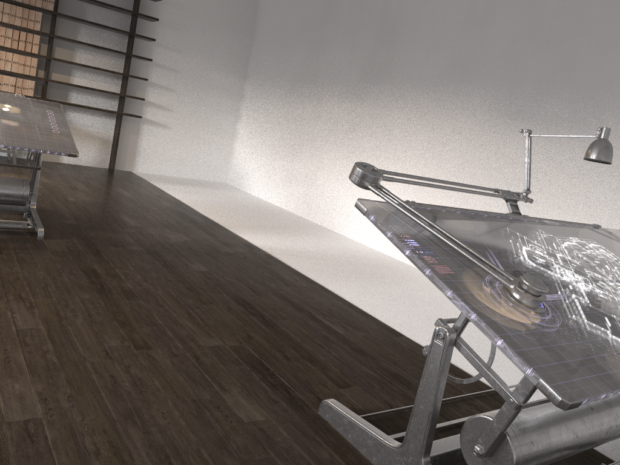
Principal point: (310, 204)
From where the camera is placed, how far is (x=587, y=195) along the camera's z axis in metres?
4.01

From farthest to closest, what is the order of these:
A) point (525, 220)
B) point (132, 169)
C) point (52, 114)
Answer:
point (132, 169), point (52, 114), point (525, 220)

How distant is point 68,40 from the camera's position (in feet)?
22.1

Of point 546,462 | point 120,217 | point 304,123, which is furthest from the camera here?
point 304,123

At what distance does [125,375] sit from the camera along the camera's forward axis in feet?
7.12

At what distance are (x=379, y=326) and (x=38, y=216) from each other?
2.57 m

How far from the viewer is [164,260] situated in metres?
3.83

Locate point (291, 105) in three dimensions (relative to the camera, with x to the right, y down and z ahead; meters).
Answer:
(-0.25, -1.36, 7.35)

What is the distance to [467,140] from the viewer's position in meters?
4.94

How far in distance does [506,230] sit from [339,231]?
13.5 ft

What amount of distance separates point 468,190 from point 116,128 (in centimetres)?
624

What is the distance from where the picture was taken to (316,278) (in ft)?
13.7

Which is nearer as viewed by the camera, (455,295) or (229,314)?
(455,295)

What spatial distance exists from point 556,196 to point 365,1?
336 centimetres

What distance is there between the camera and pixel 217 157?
336 inches

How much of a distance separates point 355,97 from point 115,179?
3.19 m

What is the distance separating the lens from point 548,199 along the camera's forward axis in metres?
4.25

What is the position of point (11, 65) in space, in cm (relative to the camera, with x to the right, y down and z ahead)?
(-360, -167, 646)

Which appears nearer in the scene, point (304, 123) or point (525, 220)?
point (525, 220)

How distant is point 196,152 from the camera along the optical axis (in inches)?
328

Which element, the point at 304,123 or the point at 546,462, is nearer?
the point at 546,462

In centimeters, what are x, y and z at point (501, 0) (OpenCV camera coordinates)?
(170, -181, 476)

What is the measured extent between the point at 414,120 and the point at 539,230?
10.6 ft
